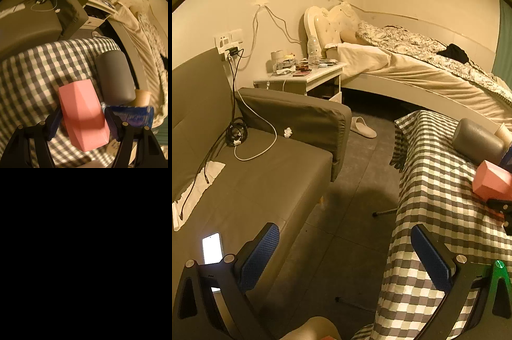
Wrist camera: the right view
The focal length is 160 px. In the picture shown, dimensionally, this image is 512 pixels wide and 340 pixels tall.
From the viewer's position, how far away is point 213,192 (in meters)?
0.418

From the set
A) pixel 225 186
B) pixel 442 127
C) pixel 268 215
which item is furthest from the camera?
pixel 225 186

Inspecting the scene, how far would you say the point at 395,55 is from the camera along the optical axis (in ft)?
2.863

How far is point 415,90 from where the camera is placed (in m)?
0.945

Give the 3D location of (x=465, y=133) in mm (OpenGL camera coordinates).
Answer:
(216, 67, -219)

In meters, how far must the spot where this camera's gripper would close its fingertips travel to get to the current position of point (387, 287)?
0.091

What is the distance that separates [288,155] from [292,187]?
0.457 ft

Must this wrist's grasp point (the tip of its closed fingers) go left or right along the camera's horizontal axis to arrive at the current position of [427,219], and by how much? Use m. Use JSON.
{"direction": "right", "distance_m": 0.101}

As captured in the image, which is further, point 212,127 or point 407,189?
point 212,127

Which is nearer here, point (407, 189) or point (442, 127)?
point (407, 189)

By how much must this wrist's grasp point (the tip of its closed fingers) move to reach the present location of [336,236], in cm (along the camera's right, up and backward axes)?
(-2.7, -24.7, -53.8)

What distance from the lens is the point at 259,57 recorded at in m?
0.709

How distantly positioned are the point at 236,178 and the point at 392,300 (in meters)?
0.545

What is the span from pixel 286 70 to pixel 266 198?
2.266 feet

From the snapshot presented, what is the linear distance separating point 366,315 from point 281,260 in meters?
0.417

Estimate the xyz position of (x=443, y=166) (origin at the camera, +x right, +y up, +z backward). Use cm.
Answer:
(16.7, 0.8, -22.6)

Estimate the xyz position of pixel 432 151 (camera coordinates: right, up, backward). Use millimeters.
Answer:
(156, 34, -246)

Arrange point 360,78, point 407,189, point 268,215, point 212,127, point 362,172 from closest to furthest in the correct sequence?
1. point 407,189
2. point 268,215
3. point 212,127
4. point 362,172
5. point 360,78

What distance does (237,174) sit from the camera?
0.471 meters

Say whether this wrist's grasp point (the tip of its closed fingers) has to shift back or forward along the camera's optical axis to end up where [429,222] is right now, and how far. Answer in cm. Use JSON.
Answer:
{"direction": "forward", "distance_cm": 3.6}

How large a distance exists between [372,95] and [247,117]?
1.136 meters

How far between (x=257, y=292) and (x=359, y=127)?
110.3cm

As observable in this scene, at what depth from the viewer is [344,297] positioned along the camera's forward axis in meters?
0.493

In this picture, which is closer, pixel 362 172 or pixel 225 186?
pixel 225 186

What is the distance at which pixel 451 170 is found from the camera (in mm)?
220

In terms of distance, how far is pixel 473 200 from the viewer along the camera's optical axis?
182 mm

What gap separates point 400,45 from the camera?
941 mm
